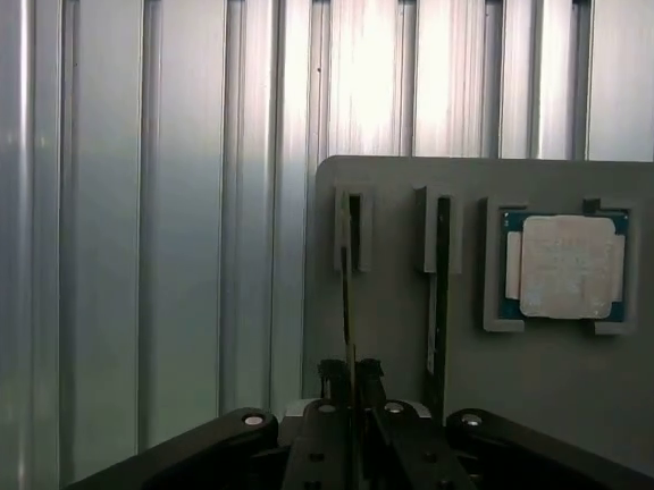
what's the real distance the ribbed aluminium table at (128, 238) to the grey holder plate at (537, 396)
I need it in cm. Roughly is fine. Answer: 20 cm.
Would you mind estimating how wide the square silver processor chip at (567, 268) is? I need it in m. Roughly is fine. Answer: 0.04 m.
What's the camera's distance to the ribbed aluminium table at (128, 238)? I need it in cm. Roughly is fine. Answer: 21 cm.
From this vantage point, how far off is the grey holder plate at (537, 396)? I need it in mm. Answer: 200 mm.
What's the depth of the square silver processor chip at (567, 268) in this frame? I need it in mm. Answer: 185 mm.
